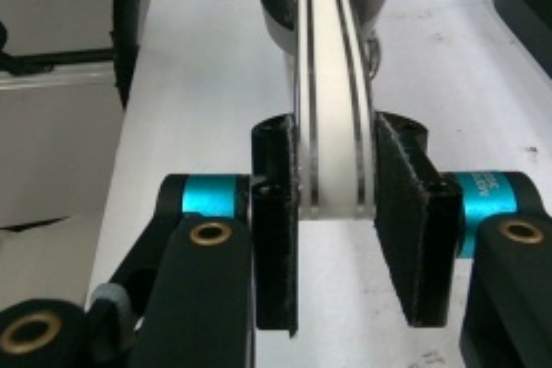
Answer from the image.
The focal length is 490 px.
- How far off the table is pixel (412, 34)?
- roughly 0.0cm
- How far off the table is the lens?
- roughly 22.2cm
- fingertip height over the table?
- roughly 13.9cm
